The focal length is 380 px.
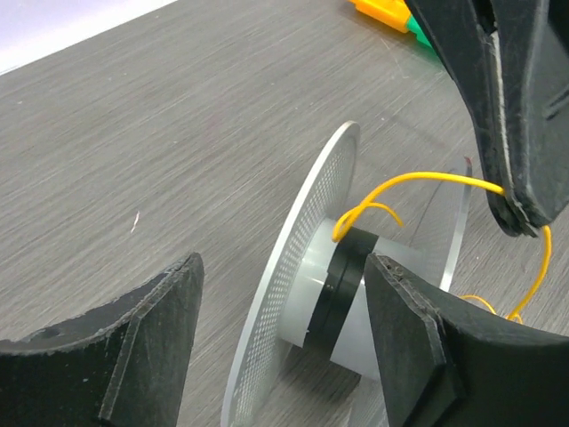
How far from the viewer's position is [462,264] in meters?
0.357

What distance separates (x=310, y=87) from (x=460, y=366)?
0.479 meters

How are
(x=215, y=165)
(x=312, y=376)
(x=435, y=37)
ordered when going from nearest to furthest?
(x=435, y=37)
(x=312, y=376)
(x=215, y=165)

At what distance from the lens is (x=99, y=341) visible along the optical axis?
70mm

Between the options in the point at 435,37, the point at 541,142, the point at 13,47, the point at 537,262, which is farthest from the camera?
the point at 13,47

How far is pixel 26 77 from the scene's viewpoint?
51.5 centimetres

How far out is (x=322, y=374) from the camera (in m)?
0.304

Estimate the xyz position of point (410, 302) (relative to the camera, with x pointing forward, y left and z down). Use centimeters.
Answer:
(9.4, -3.1, 2.2)

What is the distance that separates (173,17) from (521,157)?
623mm

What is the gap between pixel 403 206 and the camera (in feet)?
1.299

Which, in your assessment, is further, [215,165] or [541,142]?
[215,165]

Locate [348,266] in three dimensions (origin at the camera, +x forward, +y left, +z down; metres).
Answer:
(0.203, -0.034, 0.028)

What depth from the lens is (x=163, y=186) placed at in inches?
16.21

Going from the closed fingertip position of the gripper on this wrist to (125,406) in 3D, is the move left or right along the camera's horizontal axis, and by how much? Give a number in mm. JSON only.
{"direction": "left", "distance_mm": 34}

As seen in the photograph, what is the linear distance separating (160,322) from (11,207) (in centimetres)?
38.7

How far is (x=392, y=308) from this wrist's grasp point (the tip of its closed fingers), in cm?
5.1

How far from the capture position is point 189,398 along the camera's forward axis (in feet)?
0.968

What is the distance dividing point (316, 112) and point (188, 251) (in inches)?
9.27

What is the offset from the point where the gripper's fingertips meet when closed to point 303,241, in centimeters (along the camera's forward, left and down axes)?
(4.4, -0.8, -0.5)

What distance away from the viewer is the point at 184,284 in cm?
12.2

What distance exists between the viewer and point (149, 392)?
90 millimetres

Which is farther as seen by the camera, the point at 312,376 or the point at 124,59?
the point at 124,59

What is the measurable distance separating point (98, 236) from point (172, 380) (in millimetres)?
308

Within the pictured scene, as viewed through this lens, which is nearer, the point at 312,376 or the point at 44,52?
the point at 312,376

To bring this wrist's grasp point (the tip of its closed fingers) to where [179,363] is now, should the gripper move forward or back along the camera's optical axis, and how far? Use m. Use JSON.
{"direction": "back", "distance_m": 0.035}

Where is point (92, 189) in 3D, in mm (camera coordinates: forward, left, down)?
(410, 202, -26)

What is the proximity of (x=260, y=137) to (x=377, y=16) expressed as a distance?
296mm
